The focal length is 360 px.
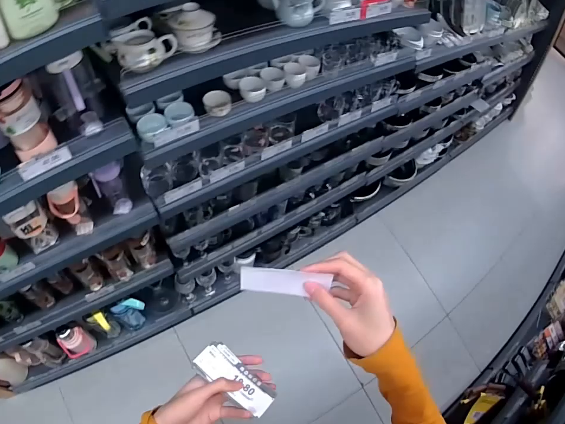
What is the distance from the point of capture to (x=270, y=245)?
149.8cm

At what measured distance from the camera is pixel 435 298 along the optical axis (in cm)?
178.9

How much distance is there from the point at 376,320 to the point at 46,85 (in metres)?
0.678

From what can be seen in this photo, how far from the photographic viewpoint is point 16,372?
3.459 ft

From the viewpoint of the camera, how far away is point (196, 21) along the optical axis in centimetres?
57.6

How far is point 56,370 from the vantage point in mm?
1172

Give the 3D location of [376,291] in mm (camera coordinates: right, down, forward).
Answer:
(100, 79, 360)

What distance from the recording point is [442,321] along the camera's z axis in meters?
1.667

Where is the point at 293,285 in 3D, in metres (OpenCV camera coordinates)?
(0.013, 0.080, 0.397)

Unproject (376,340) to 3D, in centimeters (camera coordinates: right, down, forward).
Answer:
(10.3, 12.8, 35.3)

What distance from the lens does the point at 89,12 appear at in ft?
1.333

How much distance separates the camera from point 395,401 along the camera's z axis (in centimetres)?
37.1

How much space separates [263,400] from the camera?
0.388m

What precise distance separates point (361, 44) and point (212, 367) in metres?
0.903

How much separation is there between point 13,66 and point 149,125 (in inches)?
12.97
